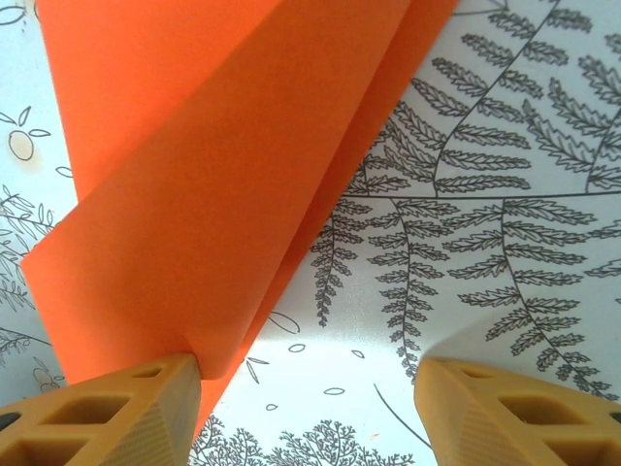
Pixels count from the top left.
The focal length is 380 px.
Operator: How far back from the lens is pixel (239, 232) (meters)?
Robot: 0.081 m.
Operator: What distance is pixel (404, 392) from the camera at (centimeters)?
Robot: 9.4 cm.
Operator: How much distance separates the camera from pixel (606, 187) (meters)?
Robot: 0.065 m.
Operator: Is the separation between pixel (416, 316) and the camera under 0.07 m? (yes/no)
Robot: No.
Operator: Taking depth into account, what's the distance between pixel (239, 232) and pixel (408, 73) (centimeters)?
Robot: 4.5 cm.
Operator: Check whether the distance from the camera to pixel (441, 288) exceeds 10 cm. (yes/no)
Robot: No.
